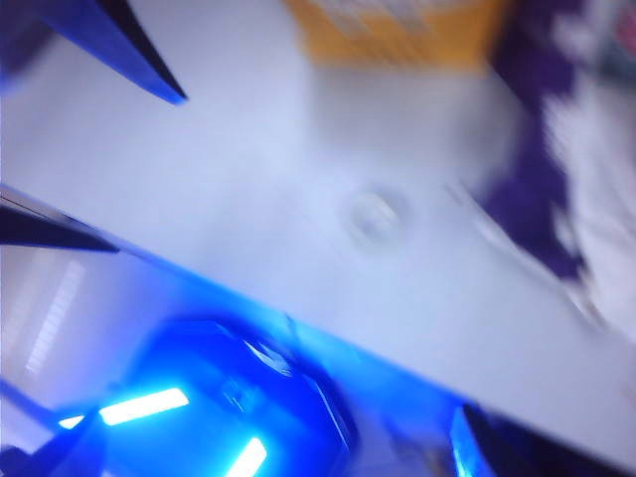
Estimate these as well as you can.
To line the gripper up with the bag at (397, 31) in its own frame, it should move 5.6 centimetres right and 3.8 centimetres up.
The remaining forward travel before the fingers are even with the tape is 26.8 centimetres.
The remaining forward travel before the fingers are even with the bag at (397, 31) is 29.0 centimetres.
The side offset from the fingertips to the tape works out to 4.4 centimetres right.
